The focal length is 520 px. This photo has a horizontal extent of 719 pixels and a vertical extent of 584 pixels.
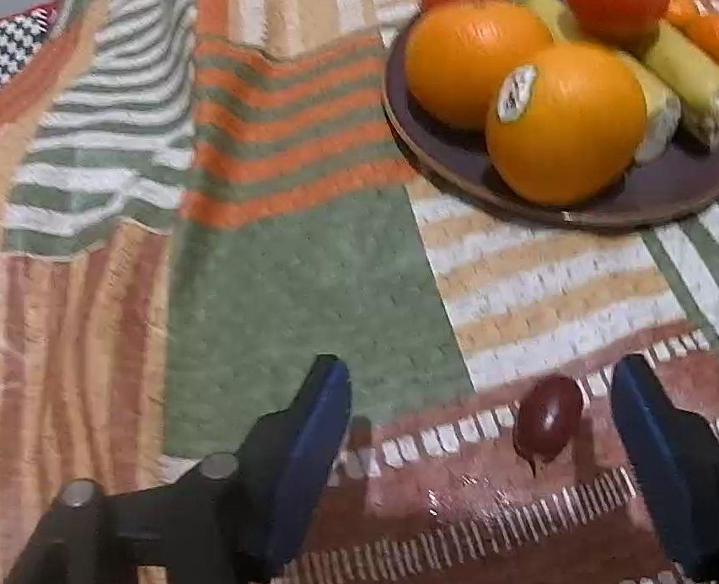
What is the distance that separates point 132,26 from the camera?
0.326m

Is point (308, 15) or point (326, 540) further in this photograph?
point (308, 15)

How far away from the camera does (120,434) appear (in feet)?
0.515

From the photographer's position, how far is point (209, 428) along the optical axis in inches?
6.68

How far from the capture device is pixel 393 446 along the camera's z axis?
16.2 cm

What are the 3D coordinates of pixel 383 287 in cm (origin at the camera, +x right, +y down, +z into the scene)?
(0.9, -0.2, 19.5)

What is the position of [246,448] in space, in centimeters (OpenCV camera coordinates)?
(-2.2, 2.9, 9.2)

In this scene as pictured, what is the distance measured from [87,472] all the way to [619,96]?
0.761 ft

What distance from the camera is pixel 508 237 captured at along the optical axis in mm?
193

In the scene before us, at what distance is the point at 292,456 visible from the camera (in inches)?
3.51

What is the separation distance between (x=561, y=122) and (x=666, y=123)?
0.247ft

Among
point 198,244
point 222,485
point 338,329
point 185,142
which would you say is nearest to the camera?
point 222,485

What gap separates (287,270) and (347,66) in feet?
0.405

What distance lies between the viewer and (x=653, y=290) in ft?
0.554

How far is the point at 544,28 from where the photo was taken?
19.1 cm

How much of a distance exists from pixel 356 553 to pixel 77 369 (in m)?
0.119

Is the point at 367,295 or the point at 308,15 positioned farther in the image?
the point at 308,15

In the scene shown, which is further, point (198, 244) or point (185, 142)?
point (185, 142)

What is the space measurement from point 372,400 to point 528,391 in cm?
5.2

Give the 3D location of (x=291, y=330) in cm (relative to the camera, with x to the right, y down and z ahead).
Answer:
(-2.5, 1.4, 19.0)

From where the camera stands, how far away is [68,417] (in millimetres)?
175

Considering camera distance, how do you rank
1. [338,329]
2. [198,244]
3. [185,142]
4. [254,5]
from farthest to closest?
[254,5], [185,142], [198,244], [338,329]

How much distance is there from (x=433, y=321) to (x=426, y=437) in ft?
0.142
